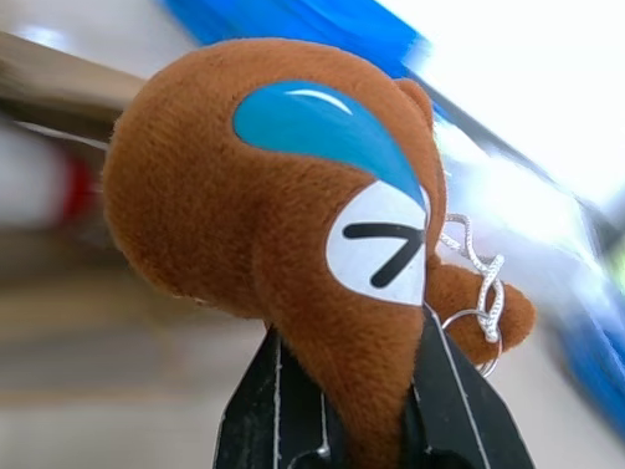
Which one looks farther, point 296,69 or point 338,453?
point 296,69

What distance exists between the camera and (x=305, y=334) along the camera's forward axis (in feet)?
0.204

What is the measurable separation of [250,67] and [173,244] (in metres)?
0.030

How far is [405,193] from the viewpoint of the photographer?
2.69 inches

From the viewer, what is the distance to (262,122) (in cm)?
7.0

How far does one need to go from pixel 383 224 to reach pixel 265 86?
1.13 inches

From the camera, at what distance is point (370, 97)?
0.271 ft

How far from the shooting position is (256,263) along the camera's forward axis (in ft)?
0.215

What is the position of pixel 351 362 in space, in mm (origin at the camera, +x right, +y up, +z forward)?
(5, -16, 60)

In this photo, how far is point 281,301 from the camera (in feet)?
0.207

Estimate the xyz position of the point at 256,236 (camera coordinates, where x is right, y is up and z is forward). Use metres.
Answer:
(-0.008, 0.000, 0.066)

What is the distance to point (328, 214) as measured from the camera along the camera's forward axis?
62mm

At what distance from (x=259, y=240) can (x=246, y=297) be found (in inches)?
0.40

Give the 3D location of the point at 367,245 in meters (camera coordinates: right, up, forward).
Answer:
(0.007, -0.001, 0.063)

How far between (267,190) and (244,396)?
0.089 ft

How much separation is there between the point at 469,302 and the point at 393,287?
4.7cm

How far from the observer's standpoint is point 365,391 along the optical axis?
6.0cm

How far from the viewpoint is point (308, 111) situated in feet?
0.234

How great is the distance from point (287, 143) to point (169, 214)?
0.020 meters
